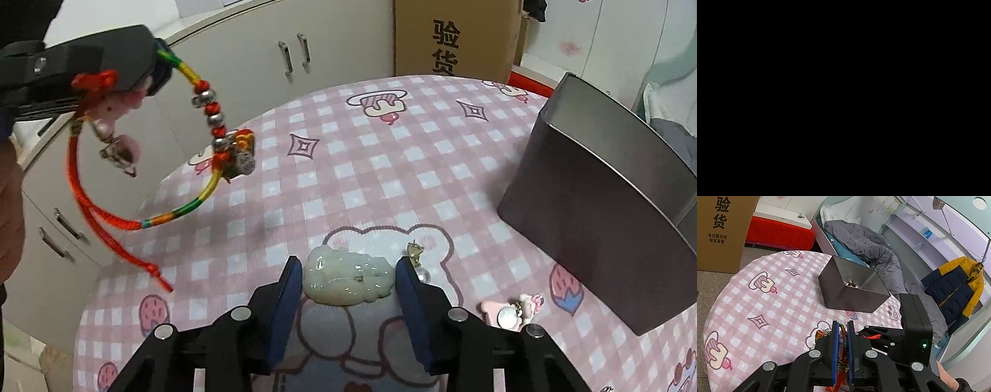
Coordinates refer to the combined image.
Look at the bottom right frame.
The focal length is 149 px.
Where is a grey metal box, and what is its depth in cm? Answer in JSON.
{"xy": [853, 290], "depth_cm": 27.3}
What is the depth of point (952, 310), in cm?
133.2
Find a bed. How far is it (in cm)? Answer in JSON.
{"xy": [866, 245], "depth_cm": 140.0}
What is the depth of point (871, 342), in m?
0.221
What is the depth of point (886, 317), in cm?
39.3
